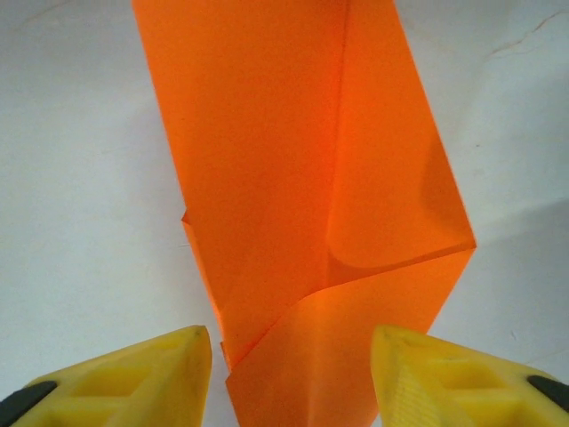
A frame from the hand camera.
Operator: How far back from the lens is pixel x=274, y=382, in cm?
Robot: 12.9 centimetres
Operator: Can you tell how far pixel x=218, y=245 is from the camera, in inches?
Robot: 4.9 inches
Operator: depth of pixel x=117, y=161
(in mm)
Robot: 120 millimetres
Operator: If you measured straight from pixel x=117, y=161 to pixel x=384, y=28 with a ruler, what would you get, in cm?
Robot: 10.8 centimetres
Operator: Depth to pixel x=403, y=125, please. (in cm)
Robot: 13.2 centimetres
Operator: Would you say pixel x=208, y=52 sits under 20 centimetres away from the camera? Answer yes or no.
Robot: Yes
